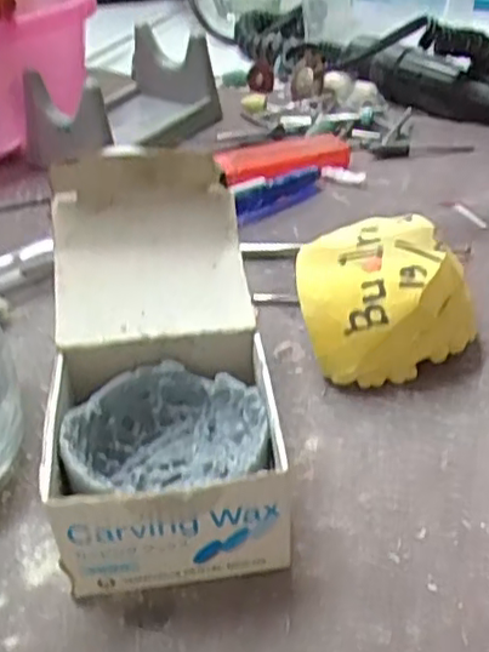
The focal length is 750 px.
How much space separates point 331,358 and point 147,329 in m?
0.060

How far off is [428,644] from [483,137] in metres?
0.289

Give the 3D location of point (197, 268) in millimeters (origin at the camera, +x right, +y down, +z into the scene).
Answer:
(-13, -16, 218)

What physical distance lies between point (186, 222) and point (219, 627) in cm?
11.5

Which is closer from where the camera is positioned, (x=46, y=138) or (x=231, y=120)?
(x=46, y=138)

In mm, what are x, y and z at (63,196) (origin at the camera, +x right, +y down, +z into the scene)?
(-51, -36, 223)

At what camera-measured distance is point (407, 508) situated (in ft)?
0.642

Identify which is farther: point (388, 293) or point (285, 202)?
point (285, 202)

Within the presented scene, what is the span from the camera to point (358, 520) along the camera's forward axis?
19.3cm

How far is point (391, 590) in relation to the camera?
0.570 ft

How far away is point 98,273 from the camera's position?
0.702 ft

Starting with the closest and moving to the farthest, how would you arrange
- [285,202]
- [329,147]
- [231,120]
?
1. [285,202]
2. [329,147]
3. [231,120]

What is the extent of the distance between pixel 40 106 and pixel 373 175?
0.155 m

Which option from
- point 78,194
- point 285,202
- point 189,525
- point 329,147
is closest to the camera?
point 189,525

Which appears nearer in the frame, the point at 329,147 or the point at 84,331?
the point at 84,331

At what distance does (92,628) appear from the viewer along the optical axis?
0.554 ft

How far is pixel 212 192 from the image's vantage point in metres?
0.229

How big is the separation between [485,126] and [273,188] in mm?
131

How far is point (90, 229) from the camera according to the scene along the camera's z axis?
0.222 metres

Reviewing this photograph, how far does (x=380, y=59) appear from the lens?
420mm

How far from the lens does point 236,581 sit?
178mm

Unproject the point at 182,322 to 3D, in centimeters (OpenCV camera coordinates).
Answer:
(-1.7, 0.0, 20.5)
